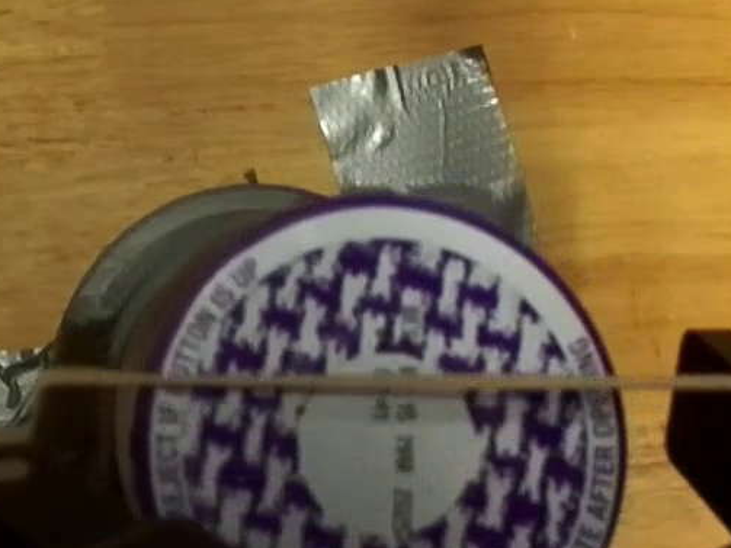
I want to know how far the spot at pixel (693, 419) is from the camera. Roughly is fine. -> approximately 16 cm
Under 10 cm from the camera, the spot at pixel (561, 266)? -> no
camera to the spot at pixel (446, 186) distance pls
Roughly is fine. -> approximately 29 cm
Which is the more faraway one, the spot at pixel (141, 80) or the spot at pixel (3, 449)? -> the spot at pixel (141, 80)
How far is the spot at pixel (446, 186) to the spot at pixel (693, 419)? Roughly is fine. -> approximately 14 cm
